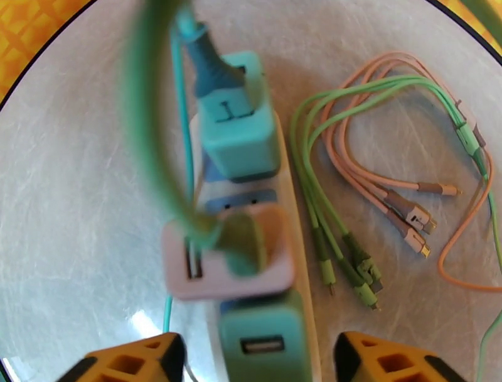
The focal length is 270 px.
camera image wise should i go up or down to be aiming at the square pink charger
up
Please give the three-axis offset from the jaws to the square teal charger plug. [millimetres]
left by 1, up by 21 and back by 13
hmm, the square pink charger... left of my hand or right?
left
